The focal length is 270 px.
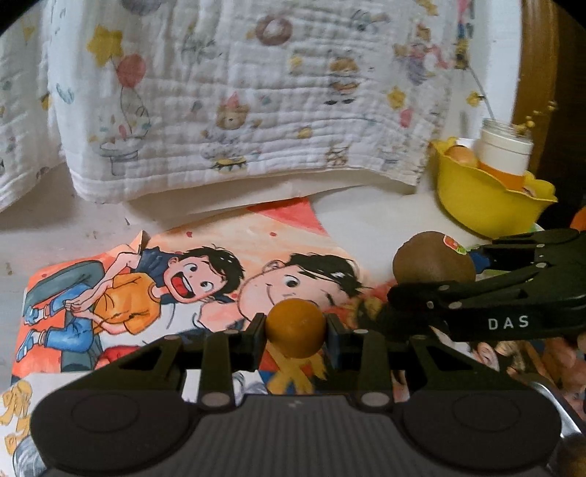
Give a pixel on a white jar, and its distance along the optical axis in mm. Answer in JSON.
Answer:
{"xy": [504, 152], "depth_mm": 256}

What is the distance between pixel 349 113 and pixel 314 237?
146mm

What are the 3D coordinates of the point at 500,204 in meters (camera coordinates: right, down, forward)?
(0.256, -0.062, 0.264)

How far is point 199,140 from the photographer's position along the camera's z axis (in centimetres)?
20.7

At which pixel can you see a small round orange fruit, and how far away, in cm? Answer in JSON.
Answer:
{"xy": [296, 327], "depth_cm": 13.2}

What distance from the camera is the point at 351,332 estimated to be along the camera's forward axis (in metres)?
0.110

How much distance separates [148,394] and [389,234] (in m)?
0.314

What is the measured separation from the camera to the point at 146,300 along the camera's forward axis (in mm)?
218

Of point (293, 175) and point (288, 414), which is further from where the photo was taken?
point (293, 175)

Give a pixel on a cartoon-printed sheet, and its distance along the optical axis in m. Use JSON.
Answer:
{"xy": [154, 278], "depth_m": 0.239}

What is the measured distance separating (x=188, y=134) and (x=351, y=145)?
17.8 cm

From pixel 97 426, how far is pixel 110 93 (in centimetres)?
19.3

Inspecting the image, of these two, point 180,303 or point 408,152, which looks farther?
point 408,152

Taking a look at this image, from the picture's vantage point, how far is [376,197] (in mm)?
380

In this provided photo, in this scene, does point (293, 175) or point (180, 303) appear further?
point (293, 175)

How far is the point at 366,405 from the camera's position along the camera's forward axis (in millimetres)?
57

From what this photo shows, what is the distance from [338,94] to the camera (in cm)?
24.5

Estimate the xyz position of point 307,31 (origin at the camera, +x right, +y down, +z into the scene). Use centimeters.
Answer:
(1.1, -21.0, 19.2)

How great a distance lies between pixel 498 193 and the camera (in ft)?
0.840

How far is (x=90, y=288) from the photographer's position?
0.215 m

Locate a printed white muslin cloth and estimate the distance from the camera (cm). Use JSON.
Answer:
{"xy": [256, 102], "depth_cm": 21.6}
